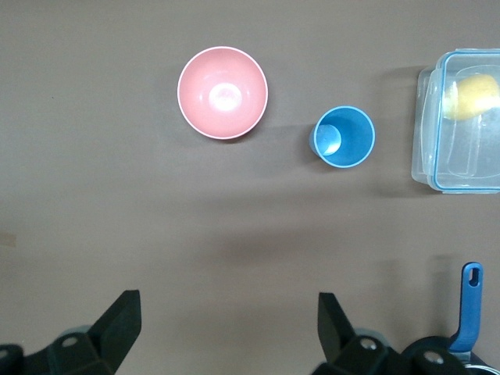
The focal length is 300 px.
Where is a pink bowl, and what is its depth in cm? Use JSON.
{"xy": [223, 85], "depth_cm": 48.7}
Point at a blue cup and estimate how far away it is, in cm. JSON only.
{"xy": [342, 136], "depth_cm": 50.4}
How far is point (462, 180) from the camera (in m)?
0.481
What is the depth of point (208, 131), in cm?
46.8
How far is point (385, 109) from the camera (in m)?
0.506
